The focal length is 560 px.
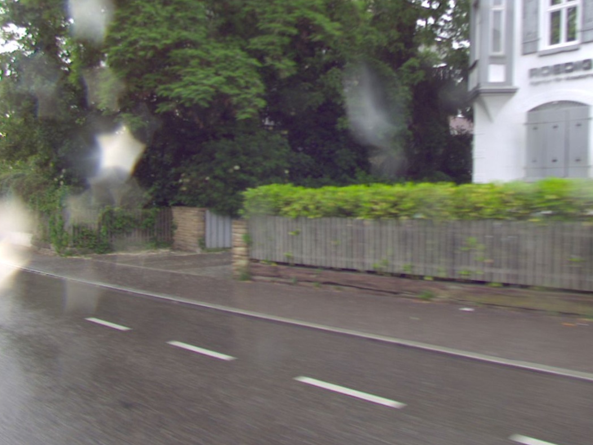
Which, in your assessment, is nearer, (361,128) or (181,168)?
(181,168)

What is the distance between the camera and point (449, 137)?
2350cm

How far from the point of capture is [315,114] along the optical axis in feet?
66.8

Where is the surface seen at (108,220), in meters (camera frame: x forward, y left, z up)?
(16.35, 5.38, 0.05)

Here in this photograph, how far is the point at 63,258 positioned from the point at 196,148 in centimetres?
485

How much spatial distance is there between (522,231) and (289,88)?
14.8 m

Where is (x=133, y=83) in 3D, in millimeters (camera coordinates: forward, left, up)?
(13624, 3925, 3266)

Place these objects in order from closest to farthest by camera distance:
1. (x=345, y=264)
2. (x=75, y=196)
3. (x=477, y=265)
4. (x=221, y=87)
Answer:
(x=477, y=265)
(x=345, y=264)
(x=221, y=87)
(x=75, y=196)

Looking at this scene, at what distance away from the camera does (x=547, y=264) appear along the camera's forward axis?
23.3 feet

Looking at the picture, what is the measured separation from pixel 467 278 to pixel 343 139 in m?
12.1

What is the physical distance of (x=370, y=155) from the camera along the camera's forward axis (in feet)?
66.8

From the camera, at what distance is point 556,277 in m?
6.73

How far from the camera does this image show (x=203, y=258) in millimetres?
15144

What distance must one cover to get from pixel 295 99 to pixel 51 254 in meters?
9.44

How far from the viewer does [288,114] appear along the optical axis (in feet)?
65.6

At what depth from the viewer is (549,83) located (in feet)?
48.5

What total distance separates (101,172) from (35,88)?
3.06 metres

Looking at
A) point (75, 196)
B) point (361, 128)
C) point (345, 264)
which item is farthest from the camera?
point (361, 128)

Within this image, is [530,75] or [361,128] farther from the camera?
[361,128]

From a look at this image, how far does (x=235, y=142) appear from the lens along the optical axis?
17.1 meters

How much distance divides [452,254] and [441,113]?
60.3 ft

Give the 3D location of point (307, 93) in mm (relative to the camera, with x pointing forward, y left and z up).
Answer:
(18242, -363, 4087)

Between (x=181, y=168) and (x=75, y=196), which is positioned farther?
(x=75, y=196)
